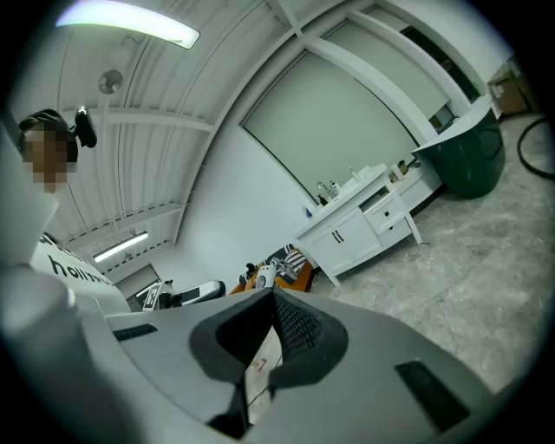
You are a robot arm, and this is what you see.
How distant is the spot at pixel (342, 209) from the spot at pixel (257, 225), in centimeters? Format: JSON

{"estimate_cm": 135.0}

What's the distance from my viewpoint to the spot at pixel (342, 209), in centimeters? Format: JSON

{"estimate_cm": 103.9}

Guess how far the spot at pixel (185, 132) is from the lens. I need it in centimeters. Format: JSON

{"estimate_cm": 147.1}

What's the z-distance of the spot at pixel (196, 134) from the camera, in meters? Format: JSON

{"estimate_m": 1.658}

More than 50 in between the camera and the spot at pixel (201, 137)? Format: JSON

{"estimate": true}

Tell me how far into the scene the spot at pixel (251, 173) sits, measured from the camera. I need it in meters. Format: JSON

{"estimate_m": 1.803}

